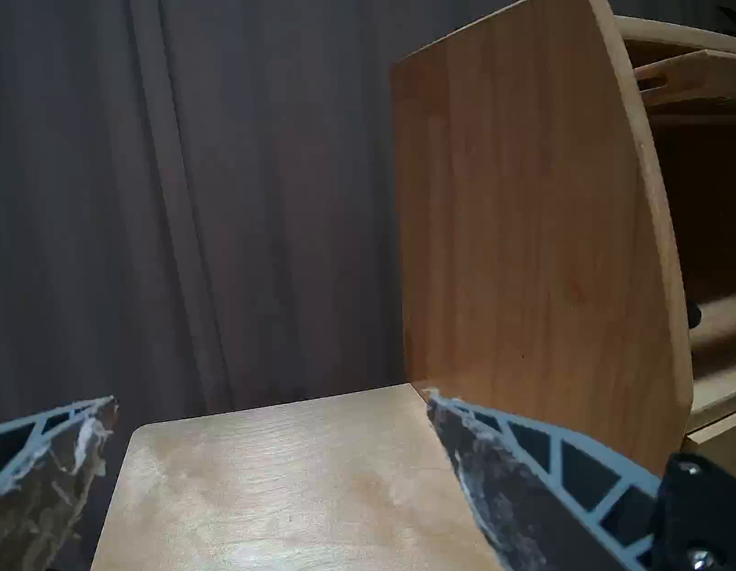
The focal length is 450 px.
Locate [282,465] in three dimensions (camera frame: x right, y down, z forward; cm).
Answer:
(-8.3, 18.6, 44.5)

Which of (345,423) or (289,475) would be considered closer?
(289,475)

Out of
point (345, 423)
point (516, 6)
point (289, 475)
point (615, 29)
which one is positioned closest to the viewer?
point (615, 29)

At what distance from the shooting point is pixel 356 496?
0.406m

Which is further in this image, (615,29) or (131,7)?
(131,7)

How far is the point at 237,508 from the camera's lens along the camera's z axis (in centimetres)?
38.6

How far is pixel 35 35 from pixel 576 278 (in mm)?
1080

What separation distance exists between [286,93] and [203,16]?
0.807ft

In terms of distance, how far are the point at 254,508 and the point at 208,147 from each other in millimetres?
795

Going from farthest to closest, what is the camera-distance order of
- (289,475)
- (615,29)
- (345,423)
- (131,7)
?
(131,7), (345,423), (289,475), (615,29)

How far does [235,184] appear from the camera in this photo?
976 millimetres

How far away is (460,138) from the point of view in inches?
15.36

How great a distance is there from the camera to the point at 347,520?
0.379 metres

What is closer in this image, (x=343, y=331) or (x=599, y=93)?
(x=599, y=93)

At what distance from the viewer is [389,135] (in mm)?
1066

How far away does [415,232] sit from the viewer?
0.509m

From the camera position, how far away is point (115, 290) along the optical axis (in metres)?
0.934

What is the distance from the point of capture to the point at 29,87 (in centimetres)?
77.3

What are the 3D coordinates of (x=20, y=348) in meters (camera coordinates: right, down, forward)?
(-0.812, 0.153, 0.887)

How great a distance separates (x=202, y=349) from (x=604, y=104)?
38.98 inches

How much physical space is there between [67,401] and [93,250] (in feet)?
1.302

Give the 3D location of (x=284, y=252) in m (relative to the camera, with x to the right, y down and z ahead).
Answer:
(-0.192, -0.080, 1.050)

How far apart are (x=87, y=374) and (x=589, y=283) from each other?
42.35 inches
